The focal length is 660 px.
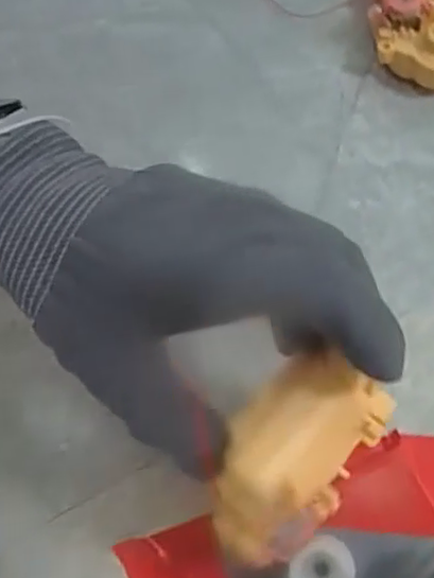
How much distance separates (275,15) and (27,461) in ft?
0.92

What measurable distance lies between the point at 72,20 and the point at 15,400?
0.23 m

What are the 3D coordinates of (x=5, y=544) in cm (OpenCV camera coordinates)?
(-9.3, 11.4, 32.2)

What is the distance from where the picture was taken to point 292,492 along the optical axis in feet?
0.70

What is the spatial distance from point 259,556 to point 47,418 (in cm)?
13.7

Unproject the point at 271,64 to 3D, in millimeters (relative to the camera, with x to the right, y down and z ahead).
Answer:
(32, -132, 374)

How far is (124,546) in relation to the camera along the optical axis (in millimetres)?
311

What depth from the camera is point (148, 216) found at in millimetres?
200

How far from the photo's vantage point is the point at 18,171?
8.60 inches

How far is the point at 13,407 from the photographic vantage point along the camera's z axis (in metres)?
0.34

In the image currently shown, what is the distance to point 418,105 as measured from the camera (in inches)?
13.98

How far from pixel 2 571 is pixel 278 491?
169 millimetres

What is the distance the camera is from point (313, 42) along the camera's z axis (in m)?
0.37

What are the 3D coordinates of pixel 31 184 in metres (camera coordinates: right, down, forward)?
(-0.059, -0.035, 0.216)

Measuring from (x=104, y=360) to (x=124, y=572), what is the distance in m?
0.14

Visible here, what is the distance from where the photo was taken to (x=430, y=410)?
0.31m

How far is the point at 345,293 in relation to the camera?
184mm
